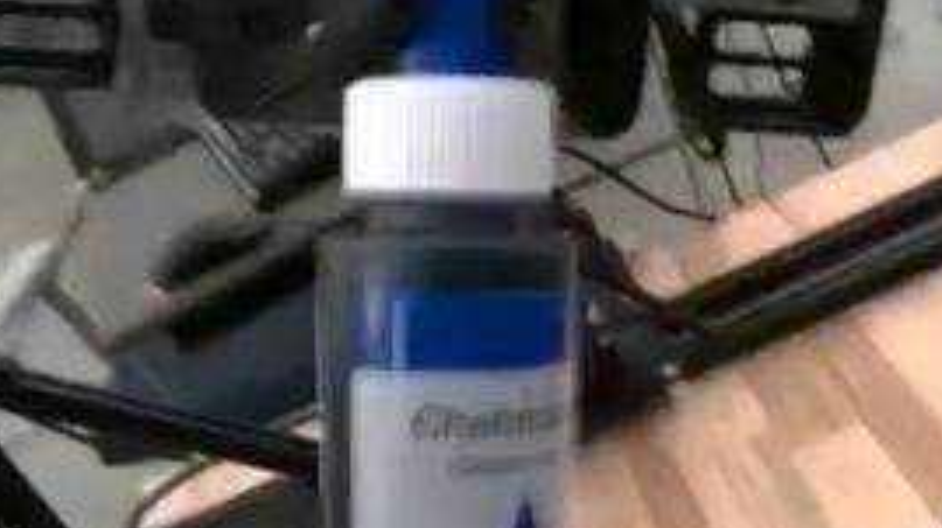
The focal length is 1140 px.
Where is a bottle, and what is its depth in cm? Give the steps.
Position in the image: (446, 274)
Edge pixels: (320, 342), (576, 349)
Apparent size = sqrt((576 - 320)**2 + (349 - 342)**2) = 256 px
Actual size ~ 3.0 cm
Distance from the camera = focal length * actual size / apparent size = 1140 * 3.0 / 256 = 13.4 cm
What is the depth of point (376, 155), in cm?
13.3
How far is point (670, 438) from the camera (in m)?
0.699
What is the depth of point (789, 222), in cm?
84.1
